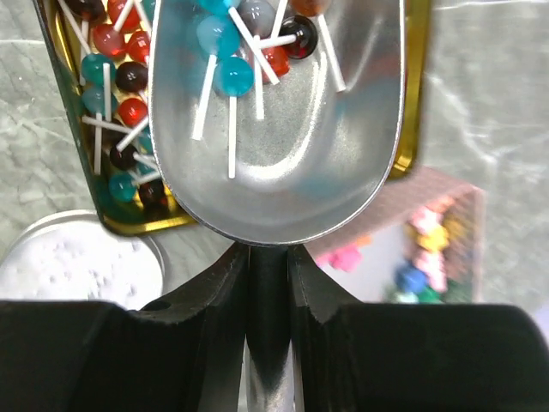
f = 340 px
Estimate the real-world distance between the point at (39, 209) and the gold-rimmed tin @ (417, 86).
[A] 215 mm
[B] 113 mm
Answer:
A
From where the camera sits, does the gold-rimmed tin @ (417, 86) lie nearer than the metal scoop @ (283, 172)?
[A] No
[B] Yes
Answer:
A
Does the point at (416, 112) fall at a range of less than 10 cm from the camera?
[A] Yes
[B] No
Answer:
B
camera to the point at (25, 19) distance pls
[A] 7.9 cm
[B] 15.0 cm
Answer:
B
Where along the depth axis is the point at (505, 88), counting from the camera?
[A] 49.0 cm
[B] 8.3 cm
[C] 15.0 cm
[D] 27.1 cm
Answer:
D
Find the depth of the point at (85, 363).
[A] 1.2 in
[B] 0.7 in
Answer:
A
